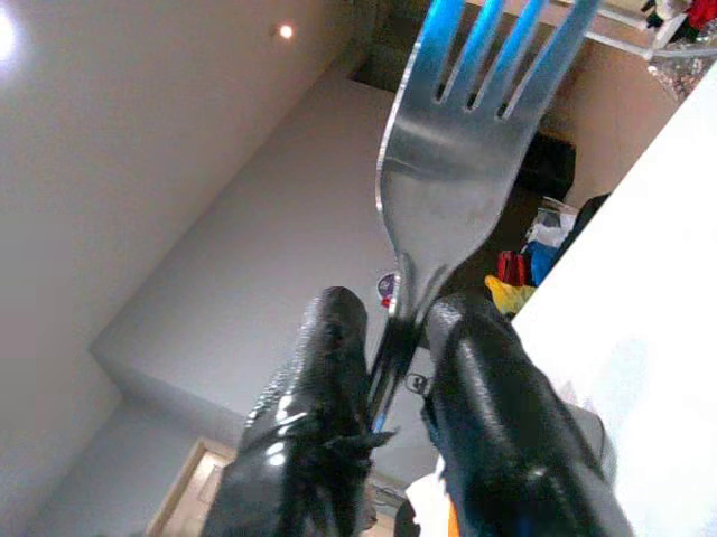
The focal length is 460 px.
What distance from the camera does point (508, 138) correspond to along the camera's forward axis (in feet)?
0.33

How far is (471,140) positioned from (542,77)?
0.069ft

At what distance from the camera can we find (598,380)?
412 mm

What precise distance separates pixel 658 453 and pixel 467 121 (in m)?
0.31

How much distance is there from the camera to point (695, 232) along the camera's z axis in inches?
13.92

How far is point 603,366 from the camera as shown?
1.363 ft

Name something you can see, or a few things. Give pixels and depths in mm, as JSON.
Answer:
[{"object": "steel fork", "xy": [455, 184], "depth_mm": 100}, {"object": "white worktop", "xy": [639, 312], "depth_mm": 388}]

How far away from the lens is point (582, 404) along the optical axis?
42.9 cm

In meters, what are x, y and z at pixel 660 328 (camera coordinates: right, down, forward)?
(0.235, 0.051, 0.349)

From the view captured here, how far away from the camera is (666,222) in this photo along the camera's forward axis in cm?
40.6

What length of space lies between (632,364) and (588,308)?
135 millimetres

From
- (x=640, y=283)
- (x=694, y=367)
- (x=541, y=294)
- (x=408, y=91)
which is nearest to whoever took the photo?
(x=408, y=91)

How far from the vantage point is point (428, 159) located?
98mm

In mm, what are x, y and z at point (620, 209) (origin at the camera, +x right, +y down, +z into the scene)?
(304, -63, 522)

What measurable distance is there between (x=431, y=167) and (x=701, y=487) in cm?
27.7

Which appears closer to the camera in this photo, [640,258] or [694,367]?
[694,367]

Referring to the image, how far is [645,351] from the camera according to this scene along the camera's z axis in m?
0.36

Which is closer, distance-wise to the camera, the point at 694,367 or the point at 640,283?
the point at 694,367
